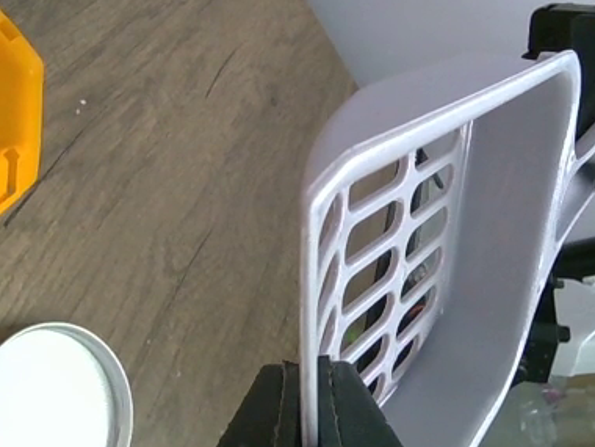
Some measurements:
Q1. How much farther off is point (169, 140) than point (35, 236)?
A1. approximately 0.097 m

Q2. How much farther off is point (61, 446) than point (481, 217)?
A2. approximately 0.141 m

Q3. How much farther off is point (124, 309) than point (566, 44)?
A3. approximately 0.104 m

Q4. Distance of point (58, 132) from camera < 0.6 m? True or false?
A4. true

